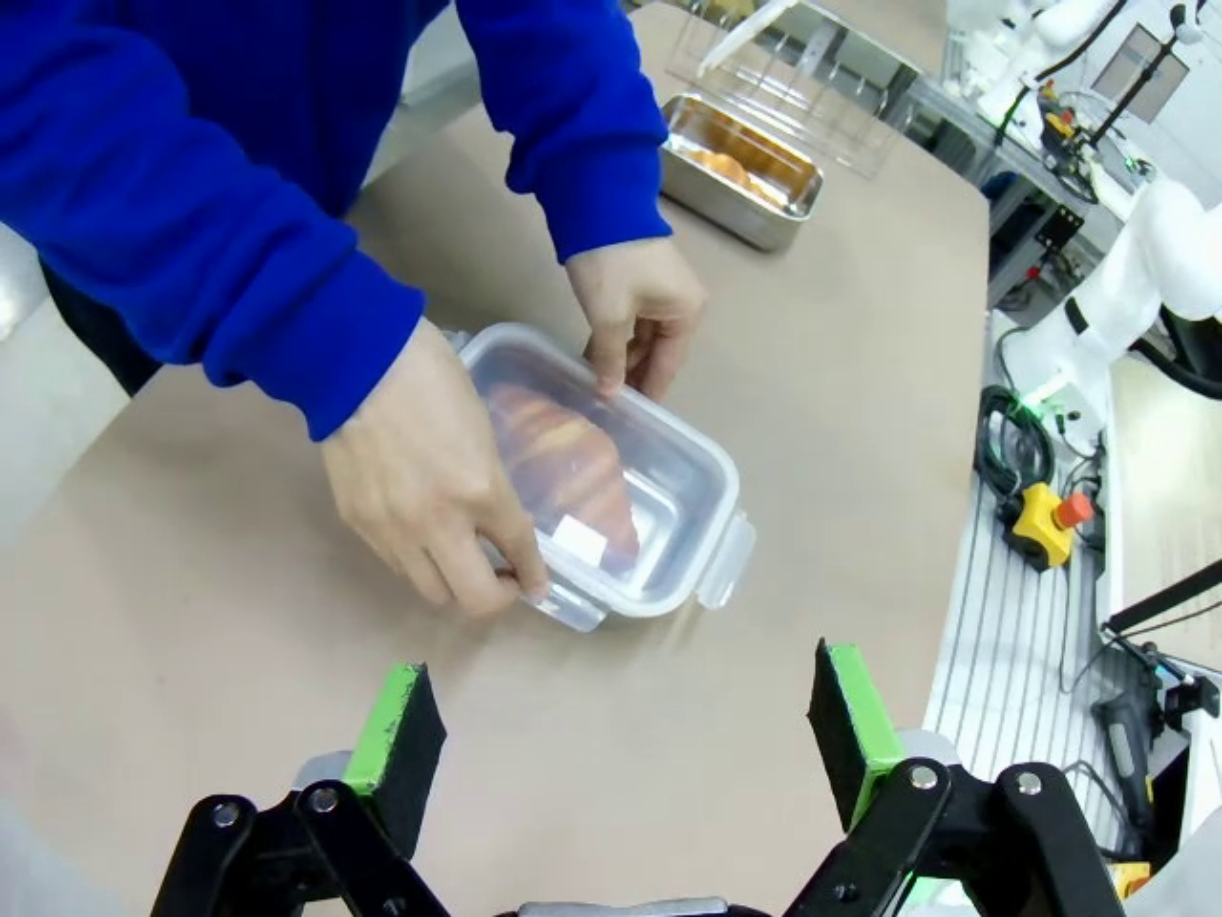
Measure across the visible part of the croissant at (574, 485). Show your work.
Real size ≈ 13.0 cm
Opposite edges: (526, 389), (618, 572)
Apparent size = √((618 - 526)² + (572 - 389)²) = 205 px
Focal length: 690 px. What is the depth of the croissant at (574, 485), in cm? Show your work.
Depth = focal length · real size / apparent size = 690 · 13.0 / 205 = 43.8 cm
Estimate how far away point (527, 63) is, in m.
0.378
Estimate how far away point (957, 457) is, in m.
0.597
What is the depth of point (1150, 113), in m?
1.888
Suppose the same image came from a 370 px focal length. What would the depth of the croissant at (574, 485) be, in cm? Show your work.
Depth = focal length · real size / apparent size = 370 · 13.0 / 205 = 23.5 cm
